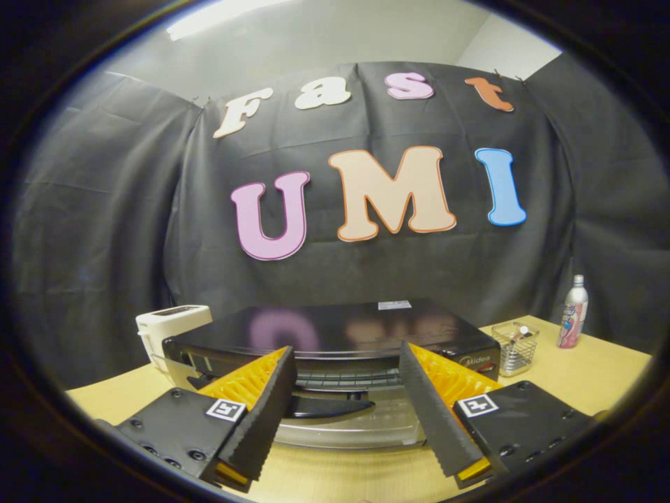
distance from camera to the surface at (x=354, y=263)? Roughly is fine. Answer in a sentence.
That's 635 mm.
Guess how far the surface at (x=520, y=187) is from the lens. Roughly is fine. Tell me briefly.
Estimated at 543 mm.
Is it the surface at (x=216, y=140) or the surface at (x=518, y=254) that's closer to the camera? Answer in a sentence.
The surface at (x=518, y=254) is closer to the camera.
Of the surface at (x=488, y=389) and the surface at (x=385, y=198), which sits deeper in the scene? Tell me briefly.
Farther: the surface at (x=385, y=198)
What's the camera's distance to the surface at (x=500, y=225)? Roughly is fine. Tell me briefly.
Maybe 559 mm.
What's the 3D distance the surface at (x=216, y=140) to the surface at (x=500, y=225)? Roughly is fine. Tell me briefly.
Around 1148 mm.
